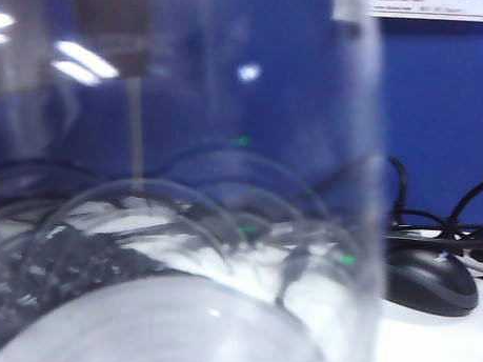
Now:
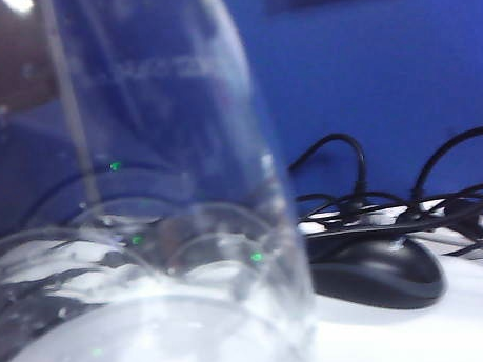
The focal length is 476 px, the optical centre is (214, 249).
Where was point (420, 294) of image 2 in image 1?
[456, 303]
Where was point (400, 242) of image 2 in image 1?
[444, 255]
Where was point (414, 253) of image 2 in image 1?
[455, 266]
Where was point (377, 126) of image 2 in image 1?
[422, 155]
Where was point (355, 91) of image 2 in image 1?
[407, 119]
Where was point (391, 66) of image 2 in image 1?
[447, 102]
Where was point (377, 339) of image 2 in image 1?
[411, 336]
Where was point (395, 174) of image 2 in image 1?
[431, 202]
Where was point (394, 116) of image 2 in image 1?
[440, 148]
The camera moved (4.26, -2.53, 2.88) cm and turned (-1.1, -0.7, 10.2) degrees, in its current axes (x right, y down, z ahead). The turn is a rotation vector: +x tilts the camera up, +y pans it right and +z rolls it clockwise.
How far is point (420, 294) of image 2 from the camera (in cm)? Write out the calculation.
In image 1: (456, 303)
Lens distortion: small
Without the rotation = (456, 303) rotated by (1.1, 0.7, -10.2) degrees = (468, 250)
Shift in x = 468 − 420 = 48 px
Pixels from centre = 468 − 214 = 254 px
Depth = (focal length × move right − pixels from centre × move ahead) ÷ shift = (476 × 4.26 − 254 × 2.88) ÷ 48 = (2027.76 − 731.52) ÷ 48 = 1296.24 ÷ 48 = 27.0 cm
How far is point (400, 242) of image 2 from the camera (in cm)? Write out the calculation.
In image 1: (444, 255)
Lens distortion: small
Without the rotation = (444, 255) rotated by (1.1, 0.7, -10.2) degrees = (448, 204)
Shift in x = 448 − 400 = 48 px
Pixels from centre = 448 − 214 = 234 px
Depth = (focal length × move right − pixels from centre × move ahead) ÷ shift = (476 × 4.26 − 234 × 2.88) ÷ 48 = (2027.76 − 673.92) ÷ 48 = 1353.84 ÷ 48 = 28.2 cm
